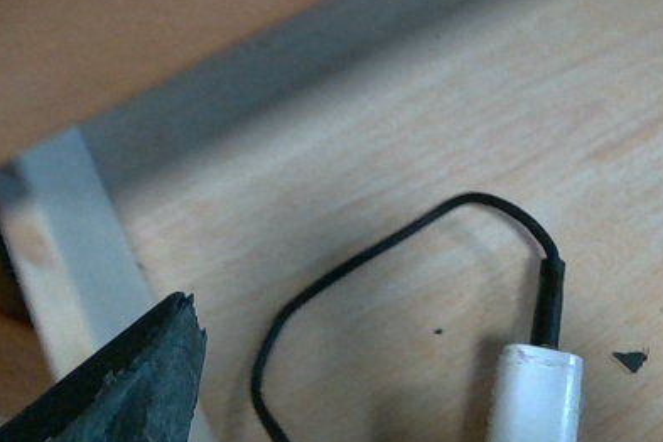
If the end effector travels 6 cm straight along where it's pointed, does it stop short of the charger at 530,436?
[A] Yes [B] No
B
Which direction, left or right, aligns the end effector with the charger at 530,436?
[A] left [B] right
B
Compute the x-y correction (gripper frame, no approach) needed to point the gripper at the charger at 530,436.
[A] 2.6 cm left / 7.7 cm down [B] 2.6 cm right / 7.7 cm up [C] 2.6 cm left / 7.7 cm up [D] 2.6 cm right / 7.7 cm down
D
